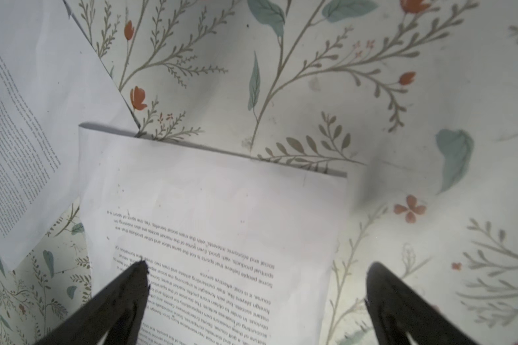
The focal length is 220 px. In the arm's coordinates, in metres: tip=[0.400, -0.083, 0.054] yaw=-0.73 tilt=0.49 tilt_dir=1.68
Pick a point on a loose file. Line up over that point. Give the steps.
Loose file: pixel (226, 226)
Where the gripper would land: (282, 228)
Gap right in the picture ≈ -0.038 m
Gap up in the picture ≈ -0.006 m
Picture right, in the arm's axes = (cos(yaw), sin(yaw)) = (cos(-0.73), sin(-0.73)) = (0.745, -0.667)
Picture up, in the arm's axes = (-sin(yaw), cos(yaw)) = (0.667, 0.745)
Move = gap right · picture right + gap up · picture up = -0.038 · (0.745, -0.667) + (-0.006) · (0.667, 0.745) = (-0.032, 0.021) m
Target = tip + move = (0.400, -0.083) + (-0.032, 0.021) = (0.368, -0.062) m
Length of the move = √((-0.032)² + 0.021²) = 0.038 m
Already lined up (within 0.02 m)? 0.038 ≥ 0.02, so no
